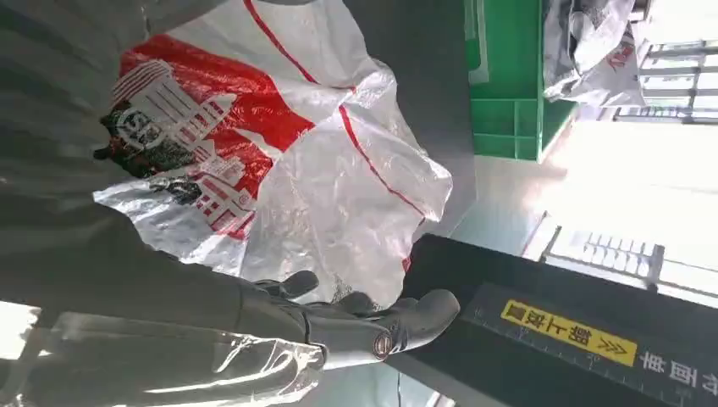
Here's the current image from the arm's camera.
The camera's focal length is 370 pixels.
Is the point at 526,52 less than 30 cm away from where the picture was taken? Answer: No.
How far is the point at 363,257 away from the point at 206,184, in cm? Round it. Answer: 12 cm.
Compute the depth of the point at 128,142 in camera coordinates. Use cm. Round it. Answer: 14 cm.
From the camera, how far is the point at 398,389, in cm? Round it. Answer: 51 cm.
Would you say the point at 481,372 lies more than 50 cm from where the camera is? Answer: No.
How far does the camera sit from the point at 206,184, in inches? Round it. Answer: 6 in.
